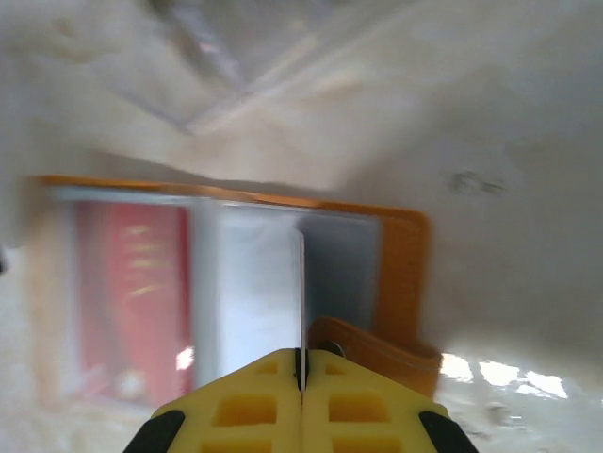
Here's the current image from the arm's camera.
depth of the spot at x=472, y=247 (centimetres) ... 10.7
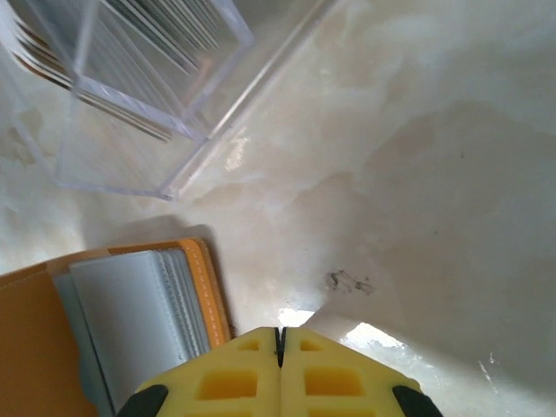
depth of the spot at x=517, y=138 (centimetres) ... 7.4
